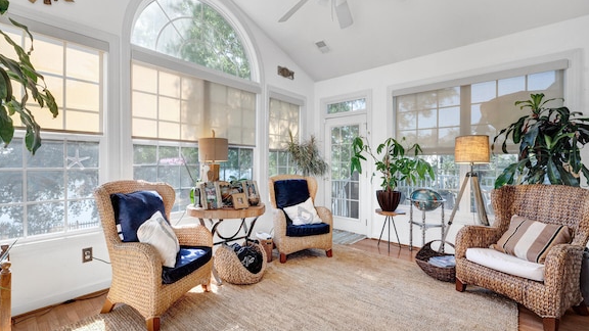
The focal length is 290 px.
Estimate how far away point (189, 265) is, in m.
2.256
